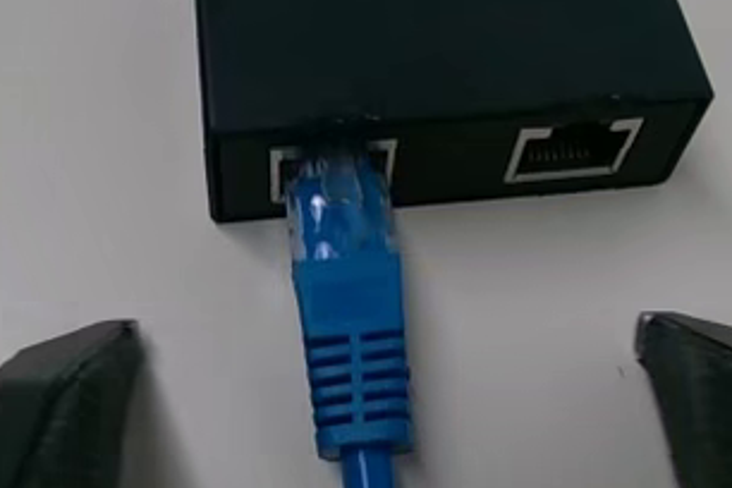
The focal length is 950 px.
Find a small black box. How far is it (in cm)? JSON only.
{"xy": [455, 5], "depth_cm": 11.0}
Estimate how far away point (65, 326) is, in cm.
10.8
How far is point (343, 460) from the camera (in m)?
0.10
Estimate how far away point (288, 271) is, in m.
0.11
